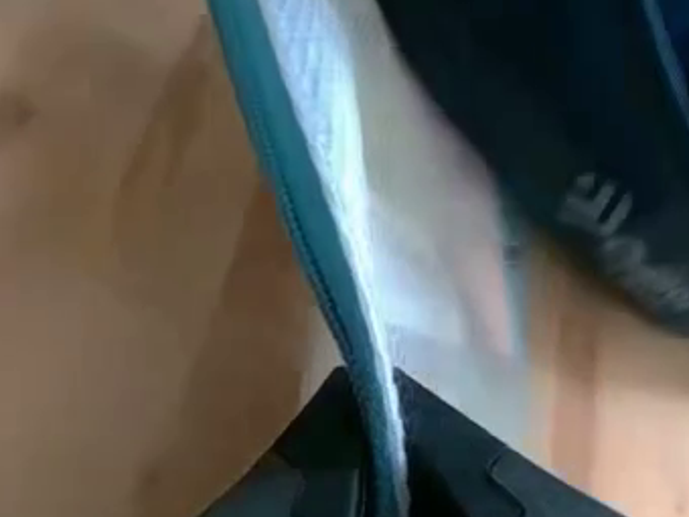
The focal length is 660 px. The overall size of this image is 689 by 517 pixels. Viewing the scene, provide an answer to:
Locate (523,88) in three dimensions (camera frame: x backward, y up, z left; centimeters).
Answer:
(-28.1, 7.1, -7.4)

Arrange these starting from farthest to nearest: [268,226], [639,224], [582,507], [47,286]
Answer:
1. [639,224]
2. [268,226]
3. [47,286]
4. [582,507]

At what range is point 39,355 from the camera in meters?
0.179

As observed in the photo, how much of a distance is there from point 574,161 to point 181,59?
0.173 meters

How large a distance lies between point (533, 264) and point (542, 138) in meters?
0.064

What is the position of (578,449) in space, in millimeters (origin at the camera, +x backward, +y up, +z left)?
(-316, -91, -112)

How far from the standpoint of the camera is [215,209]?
22.7 cm

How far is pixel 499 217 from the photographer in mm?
315

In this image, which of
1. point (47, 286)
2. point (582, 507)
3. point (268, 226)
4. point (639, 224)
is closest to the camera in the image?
point (582, 507)

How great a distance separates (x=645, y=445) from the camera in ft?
1.155

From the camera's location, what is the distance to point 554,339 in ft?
1.063

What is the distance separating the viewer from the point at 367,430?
0.270 feet

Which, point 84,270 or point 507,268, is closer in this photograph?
point 84,270

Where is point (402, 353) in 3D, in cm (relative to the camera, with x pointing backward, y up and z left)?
(-25.0, -3.6, -2.2)

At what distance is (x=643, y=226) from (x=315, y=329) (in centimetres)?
16.9

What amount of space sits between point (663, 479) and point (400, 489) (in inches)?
13.06

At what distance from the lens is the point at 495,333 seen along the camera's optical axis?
0.294m

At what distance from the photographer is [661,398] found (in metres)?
0.374

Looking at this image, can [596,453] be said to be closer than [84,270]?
No

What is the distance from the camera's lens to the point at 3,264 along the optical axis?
179 millimetres

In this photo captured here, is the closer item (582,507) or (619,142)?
(582,507)

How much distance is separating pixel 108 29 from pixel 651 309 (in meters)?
0.312

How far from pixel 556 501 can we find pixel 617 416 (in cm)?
31.0
